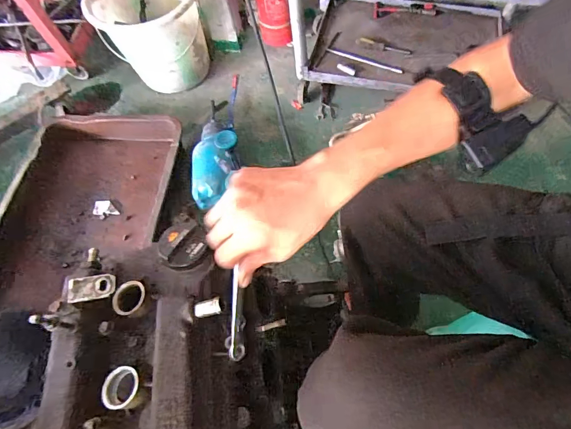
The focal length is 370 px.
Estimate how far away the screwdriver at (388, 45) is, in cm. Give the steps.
Edges: (359, 37), (411, 55)
Real size across the line of sight ≈ 18.9 cm
Size in the image = √((411 − 359)² + (55 − 37)²) = 55 px
Distance = focal length × real size / size in the image = 370 × 18.9 / 55 = 127.1 cm
